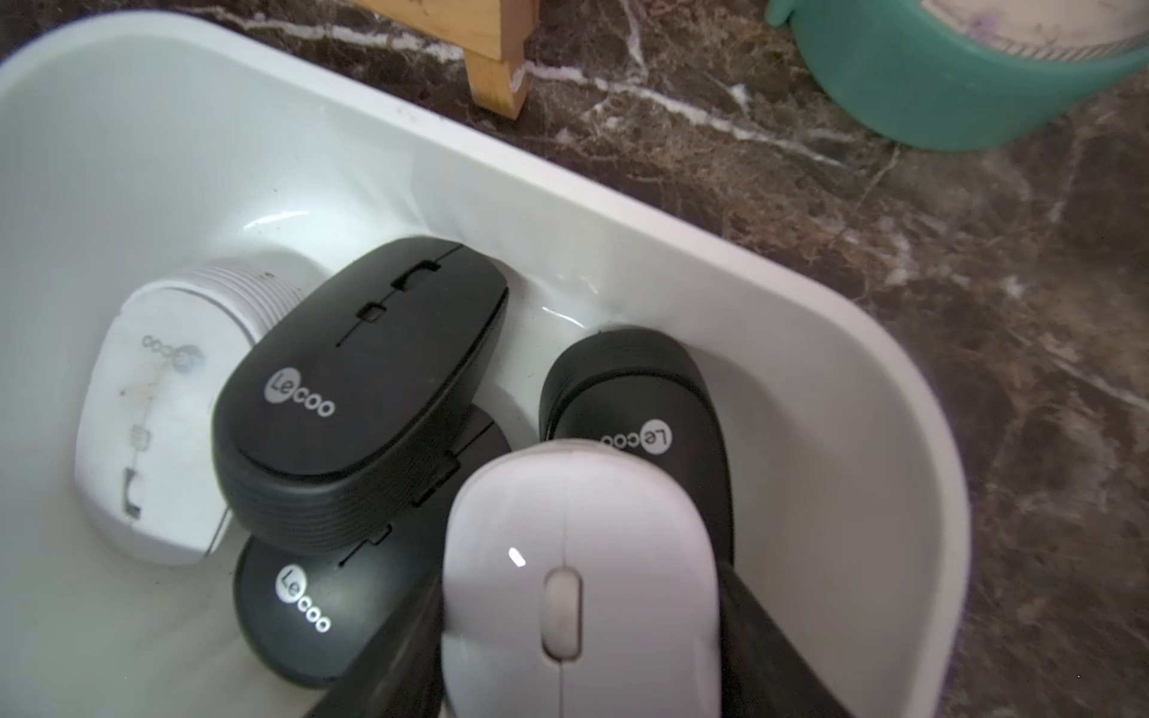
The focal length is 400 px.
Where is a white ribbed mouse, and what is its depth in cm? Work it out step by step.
Position in the image: (148, 423)
Edges: (123, 551), (227, 260)
Size in the image = sqrt((227 - 123)^2 + (551 - 260)^2) = 309 px
Real size: about 9.7 cm
Distance from the camera = focal length * real size / size in the image = 400 * 9.7 / 309 = 12.6 cm
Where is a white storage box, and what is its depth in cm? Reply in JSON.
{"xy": [684, 249], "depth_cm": 8.9}
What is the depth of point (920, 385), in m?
0.085
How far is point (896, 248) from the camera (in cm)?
15.5
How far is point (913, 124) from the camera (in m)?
0.149
